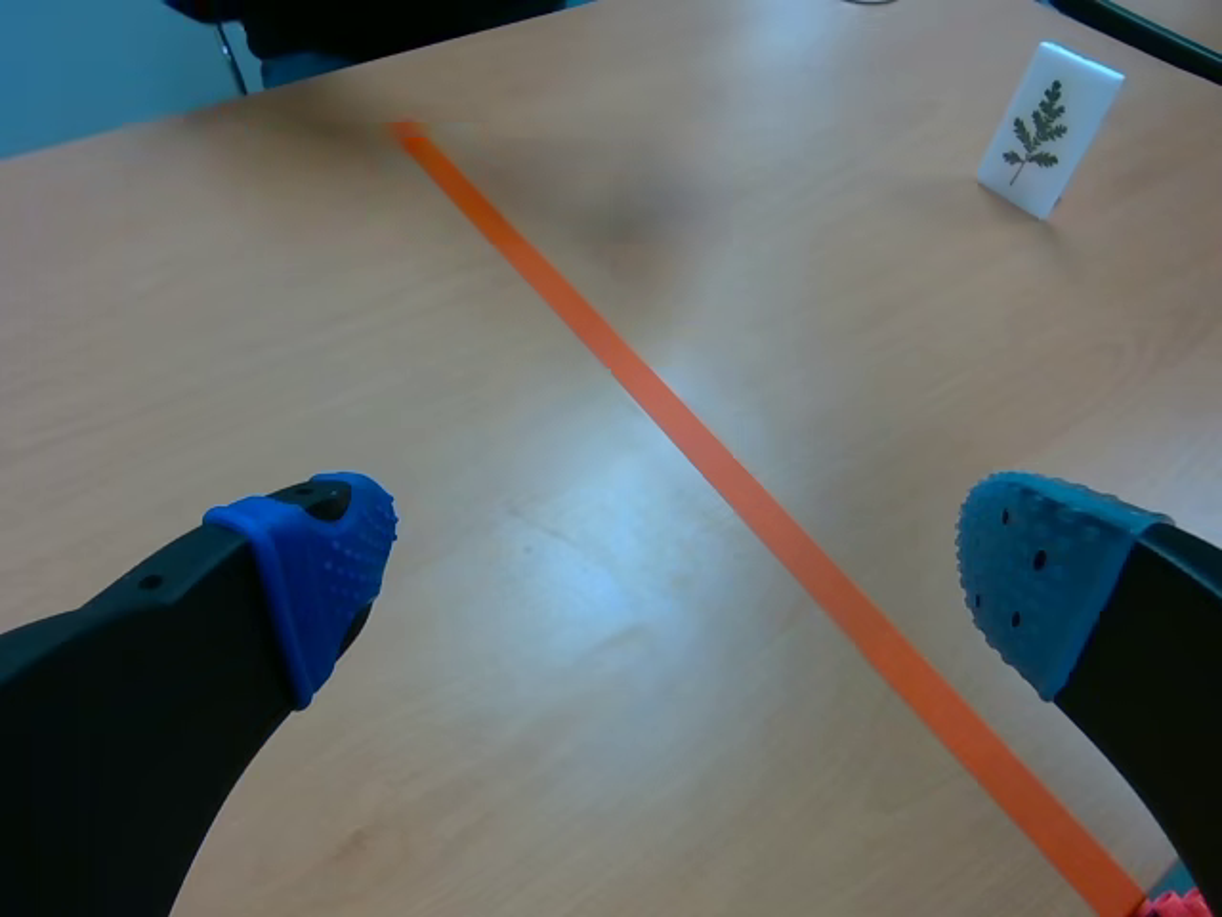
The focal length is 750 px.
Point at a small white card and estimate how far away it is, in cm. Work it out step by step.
Pixel: (1062, 100)
Endpoints: (1009, 110), (1085, 148)
Size in the image = √((1085 − 1009)² + (148 − 110)²) = 85 px
True size ≈ 5.5 cm
Depth = focal length × true size / size in the image = 750 × 5.5 / 85 = 48.5 cm
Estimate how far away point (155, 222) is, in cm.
45.8
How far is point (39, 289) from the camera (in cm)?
42.2
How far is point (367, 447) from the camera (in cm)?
36.5
